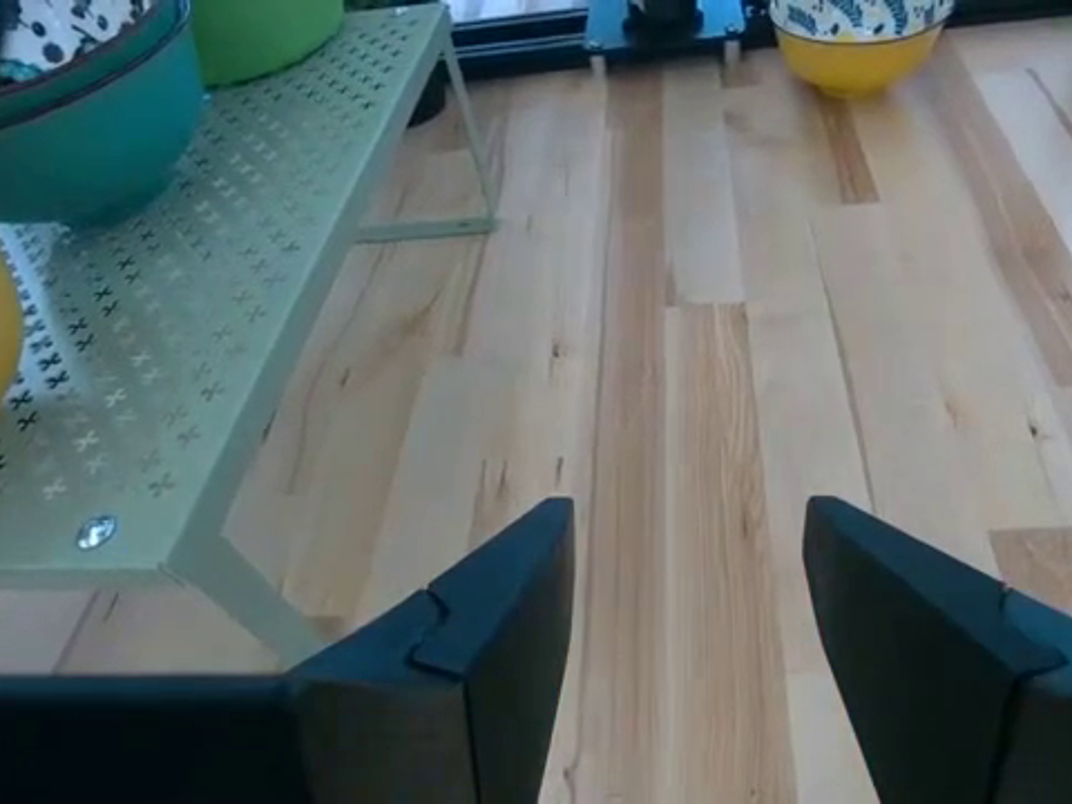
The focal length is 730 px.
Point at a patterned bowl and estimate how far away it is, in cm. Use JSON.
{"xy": [854, 43], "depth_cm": 46.5}
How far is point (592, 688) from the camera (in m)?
0.27
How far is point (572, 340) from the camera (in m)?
0.39
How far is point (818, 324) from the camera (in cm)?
37.6
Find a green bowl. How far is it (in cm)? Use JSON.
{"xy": [257, 34], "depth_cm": 31.8}
